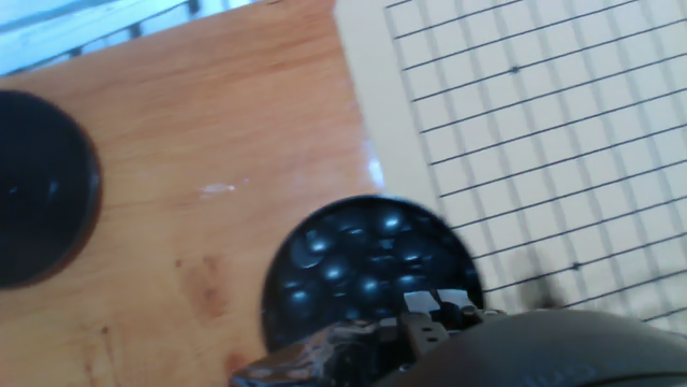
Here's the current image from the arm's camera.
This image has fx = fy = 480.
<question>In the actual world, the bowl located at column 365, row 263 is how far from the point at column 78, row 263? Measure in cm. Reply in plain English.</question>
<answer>It comes to 20.1 cm.</answer>
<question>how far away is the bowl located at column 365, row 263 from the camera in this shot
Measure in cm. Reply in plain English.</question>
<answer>Estimated at 29.0 cm.</answer>
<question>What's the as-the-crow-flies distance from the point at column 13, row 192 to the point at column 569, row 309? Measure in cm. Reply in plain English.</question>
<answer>approx 38.3 cm</answer>
